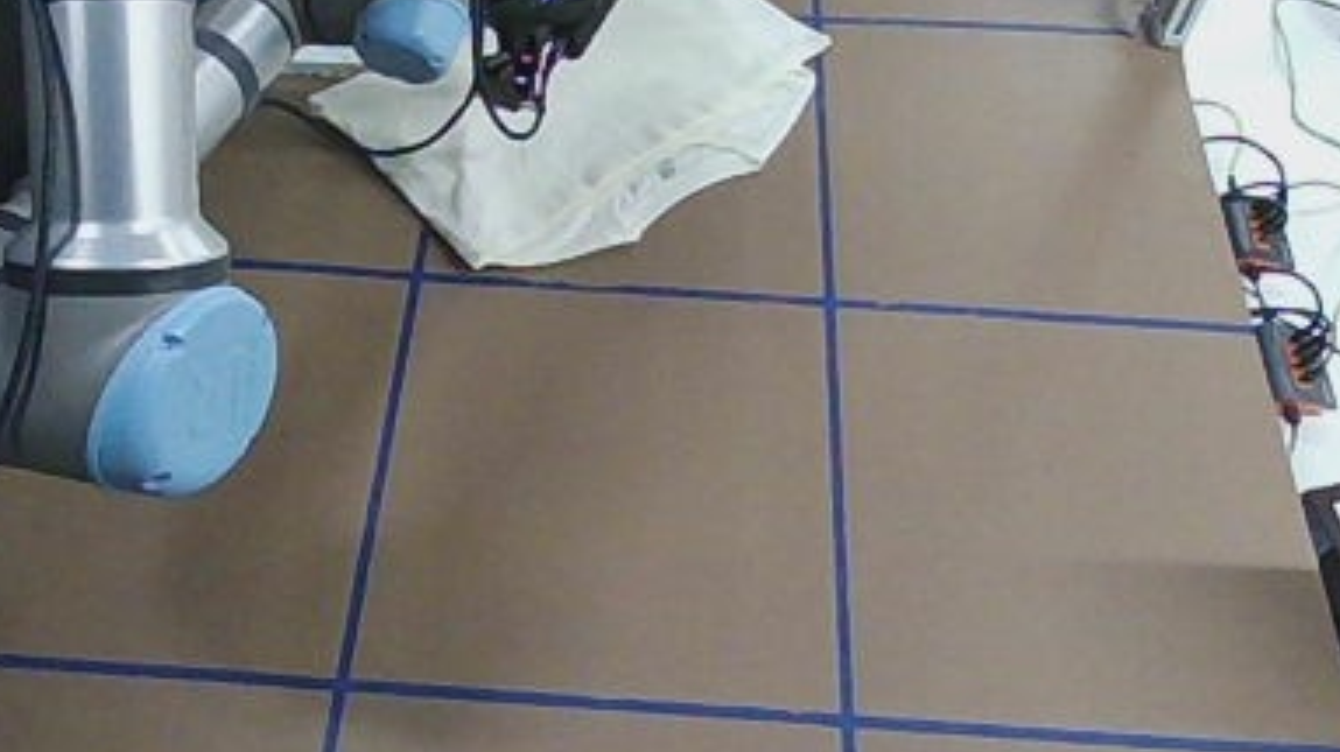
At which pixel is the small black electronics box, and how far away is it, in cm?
(1254, 222), 137.7 cm
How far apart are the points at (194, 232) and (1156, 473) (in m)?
0.850
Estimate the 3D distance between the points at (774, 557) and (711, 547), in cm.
5.3
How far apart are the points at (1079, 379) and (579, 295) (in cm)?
46.9
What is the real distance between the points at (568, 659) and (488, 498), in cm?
15.9
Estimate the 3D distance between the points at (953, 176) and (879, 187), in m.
0.080
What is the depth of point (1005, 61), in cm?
142.3
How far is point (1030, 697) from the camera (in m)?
1.014
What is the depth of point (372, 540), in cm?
108.9
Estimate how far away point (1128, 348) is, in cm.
120.6
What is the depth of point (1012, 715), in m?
1.004
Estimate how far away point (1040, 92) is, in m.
1.398
